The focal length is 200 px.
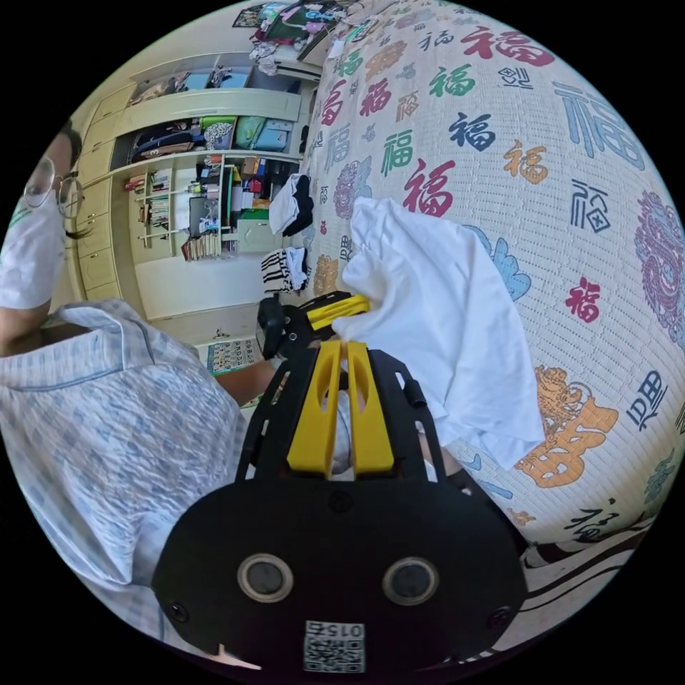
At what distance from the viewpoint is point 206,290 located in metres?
2.446

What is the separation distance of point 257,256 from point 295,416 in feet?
10.285

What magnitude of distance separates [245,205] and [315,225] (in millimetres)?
2022

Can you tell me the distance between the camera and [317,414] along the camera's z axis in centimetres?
7.5

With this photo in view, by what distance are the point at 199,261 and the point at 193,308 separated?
70.8cm

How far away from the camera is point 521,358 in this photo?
7.47 inches

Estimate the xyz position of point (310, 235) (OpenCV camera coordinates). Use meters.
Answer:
(-0.128, -0.416, 0.668)

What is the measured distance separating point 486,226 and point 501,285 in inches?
3.18

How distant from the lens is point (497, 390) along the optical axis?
0.738 ft

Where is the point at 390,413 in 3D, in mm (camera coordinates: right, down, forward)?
(18, 26, 75)

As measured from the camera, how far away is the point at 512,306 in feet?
0.623

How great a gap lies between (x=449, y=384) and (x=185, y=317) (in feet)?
10.691

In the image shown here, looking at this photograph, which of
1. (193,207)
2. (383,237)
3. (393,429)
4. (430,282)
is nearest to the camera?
(393,429)

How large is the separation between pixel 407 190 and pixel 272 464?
1.344 ft

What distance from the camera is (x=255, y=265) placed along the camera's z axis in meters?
2.678

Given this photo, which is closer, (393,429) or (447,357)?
(393,429)

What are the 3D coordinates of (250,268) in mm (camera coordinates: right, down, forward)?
(-1406, -1176, 2658)

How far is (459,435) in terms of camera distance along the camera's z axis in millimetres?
285

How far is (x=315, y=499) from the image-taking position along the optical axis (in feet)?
0.147

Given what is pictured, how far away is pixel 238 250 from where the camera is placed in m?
1.957

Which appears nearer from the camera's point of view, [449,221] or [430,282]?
[449,221]

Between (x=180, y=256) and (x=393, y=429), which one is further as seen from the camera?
(x=180, y=256)

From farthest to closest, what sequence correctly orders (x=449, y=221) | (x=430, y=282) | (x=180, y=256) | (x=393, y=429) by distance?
(x=180, y=256) → (x=430, y=282) → (x=449, y=221) → (x=393, y=429)
